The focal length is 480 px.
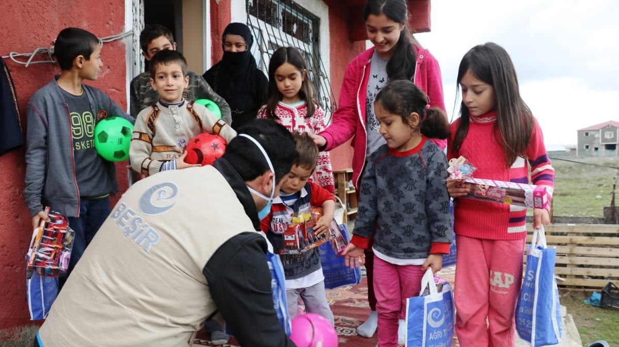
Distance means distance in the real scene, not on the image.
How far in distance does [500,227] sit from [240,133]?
143 centimetres

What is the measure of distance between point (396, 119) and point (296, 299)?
1137mm

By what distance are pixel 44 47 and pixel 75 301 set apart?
6.72 feet

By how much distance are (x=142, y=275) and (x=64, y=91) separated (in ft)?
6.21

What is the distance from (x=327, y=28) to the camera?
293 inches

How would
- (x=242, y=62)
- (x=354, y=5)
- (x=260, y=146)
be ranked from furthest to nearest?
1. (x=354, y=5)
2. (x=242, y=62)
3. (x=260, y=146)

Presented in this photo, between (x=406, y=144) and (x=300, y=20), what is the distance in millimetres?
4813

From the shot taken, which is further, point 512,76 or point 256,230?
point 512,76

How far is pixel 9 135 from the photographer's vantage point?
260 centimetres

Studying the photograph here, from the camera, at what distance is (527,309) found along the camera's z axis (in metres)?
2.28

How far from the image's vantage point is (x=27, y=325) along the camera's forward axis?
9.25ft

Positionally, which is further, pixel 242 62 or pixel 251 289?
pixel 242 62

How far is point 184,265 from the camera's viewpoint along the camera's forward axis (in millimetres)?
1358

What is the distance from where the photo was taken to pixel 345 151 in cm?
815

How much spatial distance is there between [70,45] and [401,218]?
2117mm

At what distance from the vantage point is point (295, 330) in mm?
2012

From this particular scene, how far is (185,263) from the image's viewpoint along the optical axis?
4.45ft

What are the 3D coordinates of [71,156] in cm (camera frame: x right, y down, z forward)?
(-137, -10, 275)

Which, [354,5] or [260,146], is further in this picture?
[354,5]

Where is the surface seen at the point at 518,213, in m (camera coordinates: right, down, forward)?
(1.04, 0.20, 2.37)

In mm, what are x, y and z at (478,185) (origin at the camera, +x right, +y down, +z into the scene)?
(818, 59, 2305)

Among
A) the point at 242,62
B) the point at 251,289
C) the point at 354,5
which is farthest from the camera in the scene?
the point at 354,5

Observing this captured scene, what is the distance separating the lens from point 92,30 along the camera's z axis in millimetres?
3230
